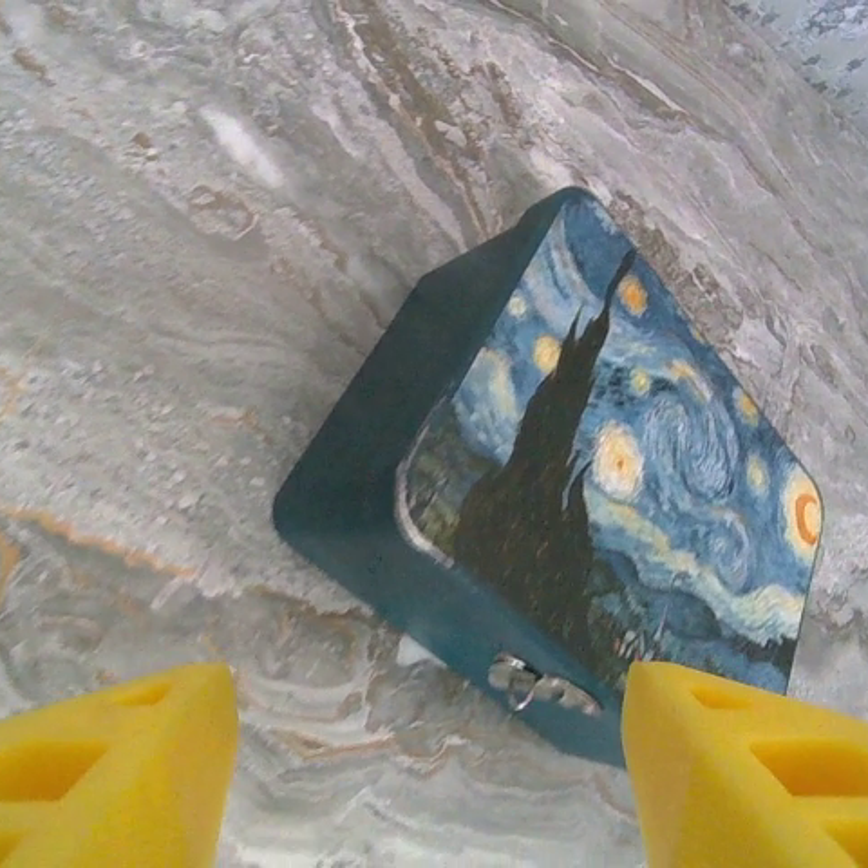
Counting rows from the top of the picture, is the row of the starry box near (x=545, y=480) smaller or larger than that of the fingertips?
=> Smaller
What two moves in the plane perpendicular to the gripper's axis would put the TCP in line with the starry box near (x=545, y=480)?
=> 3.4 cm right, 2.3 cm down
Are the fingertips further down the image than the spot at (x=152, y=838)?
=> No
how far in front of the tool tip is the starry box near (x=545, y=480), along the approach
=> Roughly 9.8 cm
